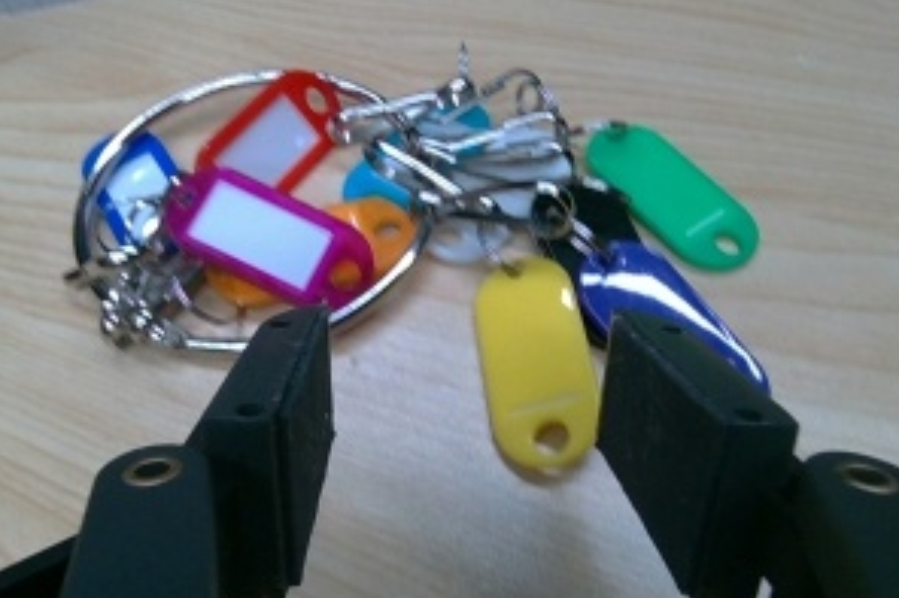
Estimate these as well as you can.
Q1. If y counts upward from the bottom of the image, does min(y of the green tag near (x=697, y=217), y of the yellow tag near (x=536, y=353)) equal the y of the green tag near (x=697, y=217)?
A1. No.

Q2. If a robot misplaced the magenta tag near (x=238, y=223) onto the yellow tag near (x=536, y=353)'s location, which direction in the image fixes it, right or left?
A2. Left.

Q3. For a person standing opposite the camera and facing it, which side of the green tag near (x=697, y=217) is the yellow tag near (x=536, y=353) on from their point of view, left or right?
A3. Right.

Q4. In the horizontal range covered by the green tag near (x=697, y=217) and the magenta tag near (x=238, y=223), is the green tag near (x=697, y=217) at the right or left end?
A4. Right.

